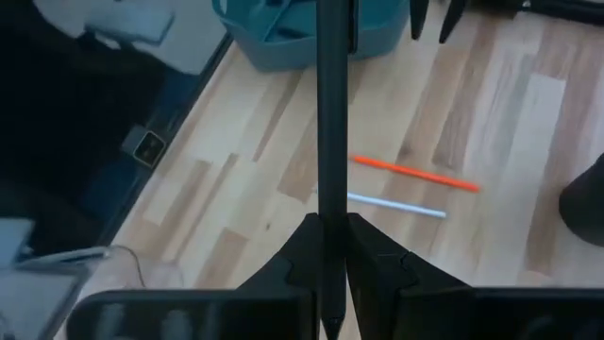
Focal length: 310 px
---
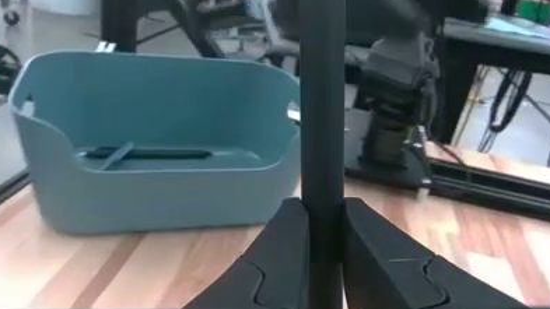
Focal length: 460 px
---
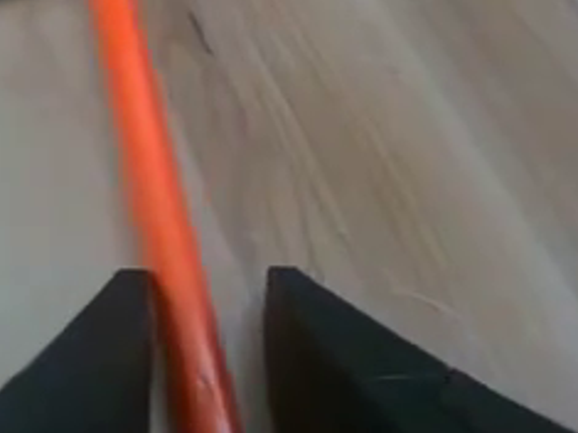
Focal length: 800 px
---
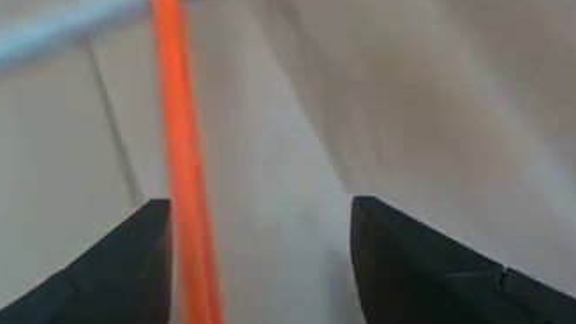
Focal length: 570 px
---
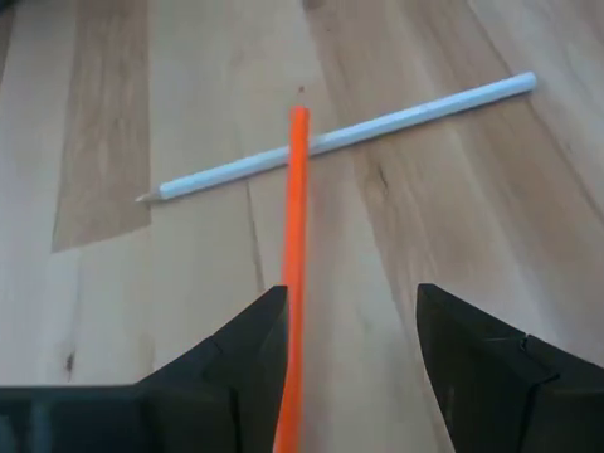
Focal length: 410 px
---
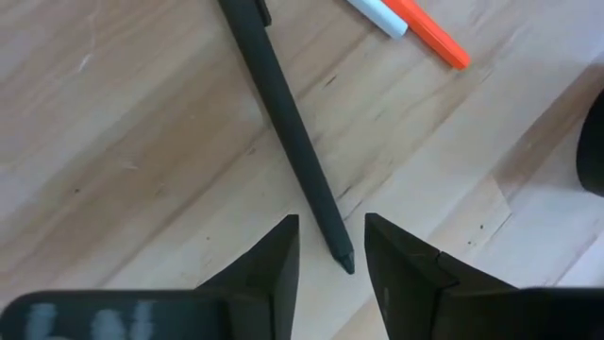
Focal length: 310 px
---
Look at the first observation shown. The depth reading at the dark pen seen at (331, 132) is 9.7 centimeters.
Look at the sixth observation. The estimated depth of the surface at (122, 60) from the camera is 8.9 centimeters.
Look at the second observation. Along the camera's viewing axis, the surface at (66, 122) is 49.0 centimeters out.
